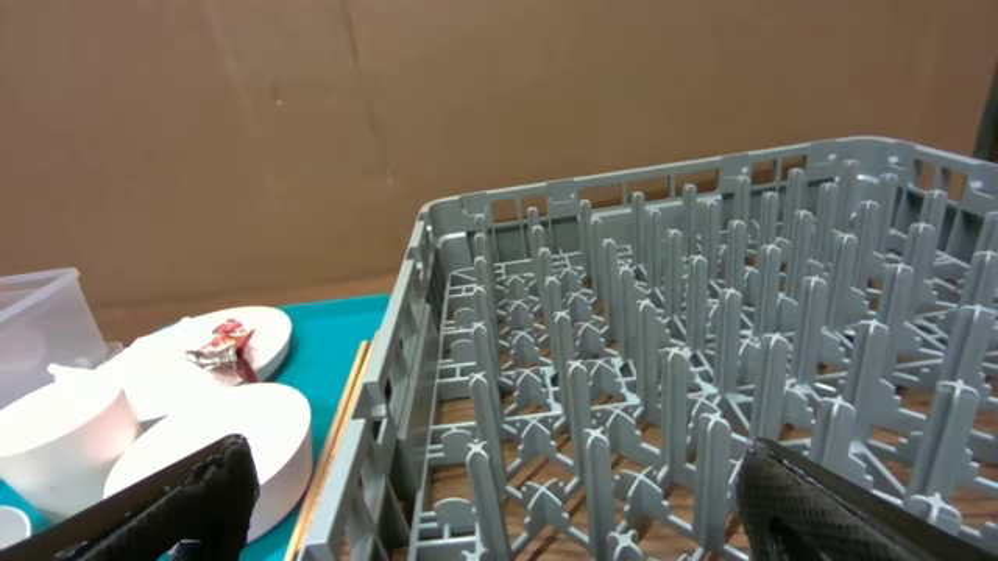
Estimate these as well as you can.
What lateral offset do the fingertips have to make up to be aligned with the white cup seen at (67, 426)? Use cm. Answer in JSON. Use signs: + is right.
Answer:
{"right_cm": -26.1}
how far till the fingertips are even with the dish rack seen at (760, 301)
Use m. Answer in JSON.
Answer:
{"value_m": 0.274}
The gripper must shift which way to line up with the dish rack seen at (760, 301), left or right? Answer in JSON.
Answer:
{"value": "right"}
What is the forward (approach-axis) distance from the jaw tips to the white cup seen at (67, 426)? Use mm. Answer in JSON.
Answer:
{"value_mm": 167}
